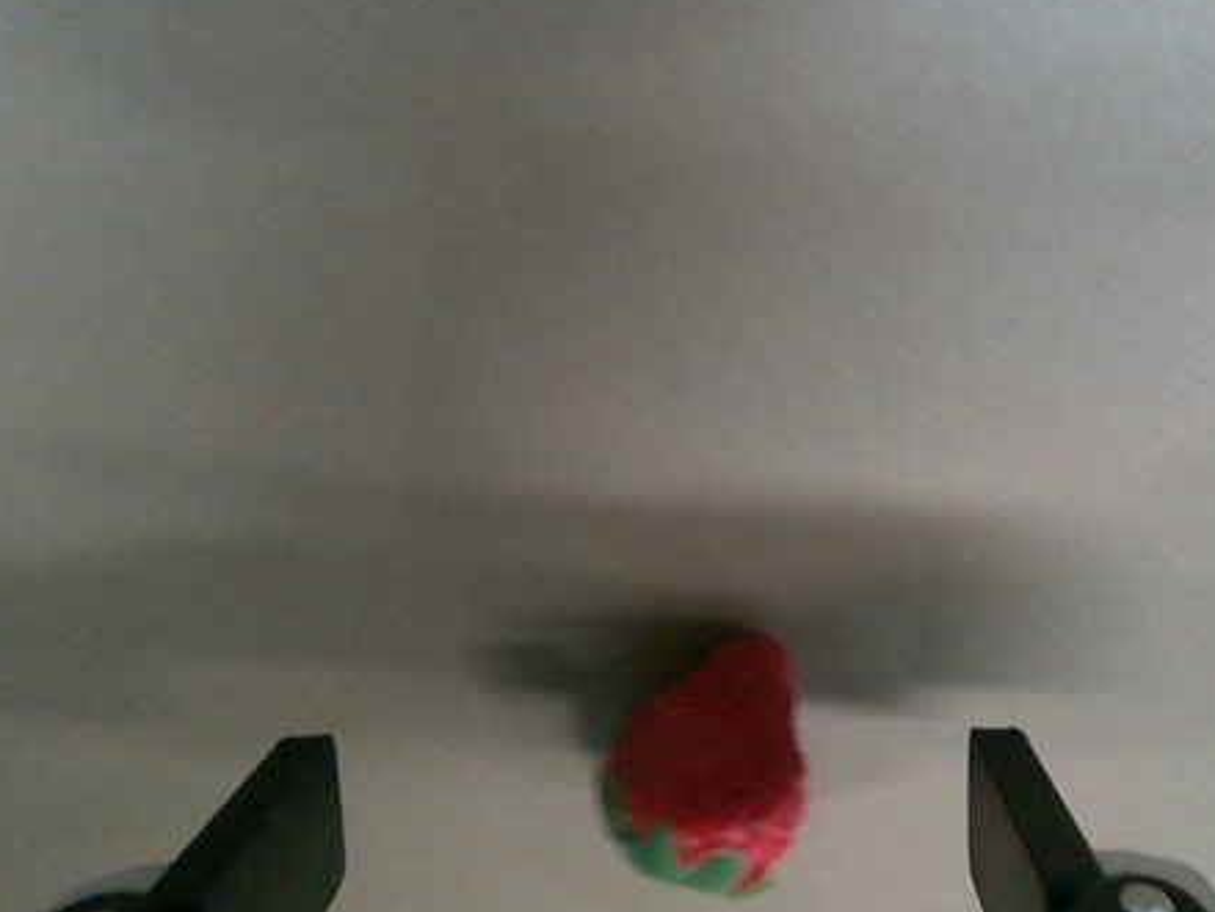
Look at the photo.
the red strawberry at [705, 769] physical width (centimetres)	3
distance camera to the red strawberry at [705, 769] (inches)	6
